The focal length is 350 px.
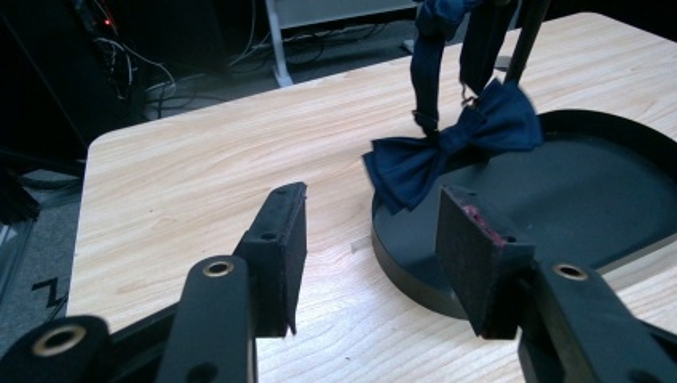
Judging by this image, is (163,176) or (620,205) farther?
(163,176)

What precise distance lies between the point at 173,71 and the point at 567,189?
5.988 ft

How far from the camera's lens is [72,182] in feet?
3.970

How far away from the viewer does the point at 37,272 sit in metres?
1.000

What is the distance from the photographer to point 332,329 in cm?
24.7

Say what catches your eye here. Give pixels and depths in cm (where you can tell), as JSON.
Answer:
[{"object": "black oval tray", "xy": [605, 192], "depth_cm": 31.5}, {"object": "navy bow tie", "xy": [452, 147]}]

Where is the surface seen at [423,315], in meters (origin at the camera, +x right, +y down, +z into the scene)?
(0.062, 0.089, 0.251)

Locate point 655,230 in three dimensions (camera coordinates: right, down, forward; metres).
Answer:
(0.263, 0.032, 0.286)

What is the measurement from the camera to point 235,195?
0.339m

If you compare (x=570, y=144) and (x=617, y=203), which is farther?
(x=570, y=144)

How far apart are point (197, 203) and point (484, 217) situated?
304 millimetres

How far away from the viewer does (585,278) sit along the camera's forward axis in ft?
0.209

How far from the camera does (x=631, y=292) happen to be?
254 millimetres

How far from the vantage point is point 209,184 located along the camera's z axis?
0.350 m

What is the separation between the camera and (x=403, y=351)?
23.4cm

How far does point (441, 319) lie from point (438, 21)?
0.637 ft

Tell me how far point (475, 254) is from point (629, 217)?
0.308 m

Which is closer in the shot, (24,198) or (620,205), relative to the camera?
(620,205)
